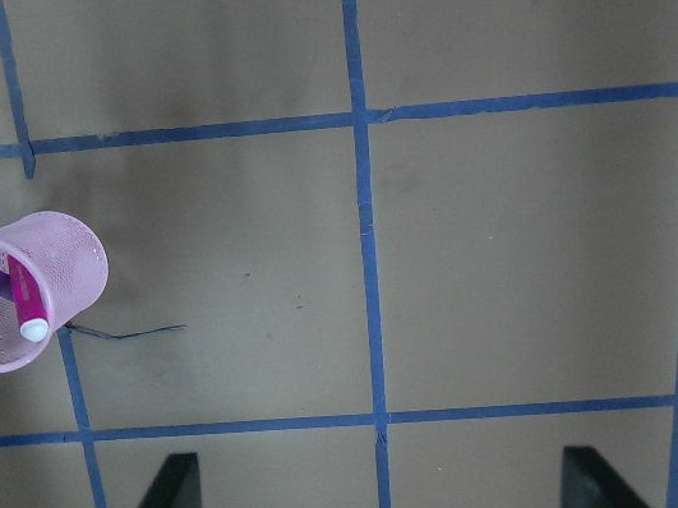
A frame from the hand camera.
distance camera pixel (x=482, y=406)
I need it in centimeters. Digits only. 48.1
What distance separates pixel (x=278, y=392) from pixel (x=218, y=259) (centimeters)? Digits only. 12.0
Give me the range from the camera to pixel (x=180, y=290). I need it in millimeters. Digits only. 461
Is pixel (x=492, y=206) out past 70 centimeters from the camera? no
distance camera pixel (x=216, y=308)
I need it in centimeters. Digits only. 46.4
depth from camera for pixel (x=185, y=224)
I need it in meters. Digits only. 0.447
